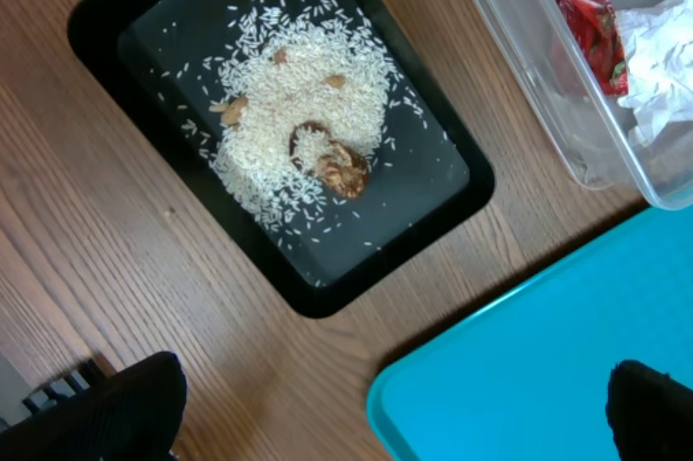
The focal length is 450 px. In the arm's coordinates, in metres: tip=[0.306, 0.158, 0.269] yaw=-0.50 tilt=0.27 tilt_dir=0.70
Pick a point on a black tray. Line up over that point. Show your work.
Black tray: at (148, 22)
Spot straight below the gripper: (364, 193)
Error right in the image ≈ -0.156 m
Error up in the image ≈ 0.128 m
Image right, in the arm's axes = (cos(yaw), sin(yaw)) = (cos(-0.50), sin(-0.50)) = (0.878, -0.479)
Image up, in the arm's axes = (-sin(yaw), cos(yaw)) = (0.479, 0.878)
Move = error right * image right + error up * image up = -0.156 * (0.878, -0.479) + 0.128 * (0.479, 0.878) = (-0.076, 0.187) m
Goal = tip + move = (0.306, 0.158) + (-0.076, 0.187) = (0.230, 0.345) m
Distance to move = sqrt((-0.076)^2 + 0.187^2) = 0.202 m
Lined up already (within 0.02 m)? 0.202 >= 0.02, so no
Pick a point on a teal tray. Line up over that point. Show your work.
Teal tray: at (690, 294)
Spot straight below the gripper: (364, 193)
Error right in the image ≈ 0.297 m
Error up in the image ≈ -0.094 m
Image right, in the arm's axes = (cos(yaw), sin(yaw)) = (cos(-0.50), sin(-0.50)) = (0.878, -0.479)
Image up, in the arm's axes = (-sin(yaw), cos(yaw)) = (0.479, 0.878)
Move = error right * image right + error up * image up = 0.297 * (0.878, -0.479) + (-0.094) * (0.479, 0.878) = (0.216, -0.225) m
Goal = tip + move = (0.306, 0.158) + (0.216, -0.225) = (0.522, -0.067) m
Distance to move = sqrt(0.216^2 + (-0.225)^2) = 0.312 m
Lined up already (within 0.02 m)? 0.312 >= 0.02, so no
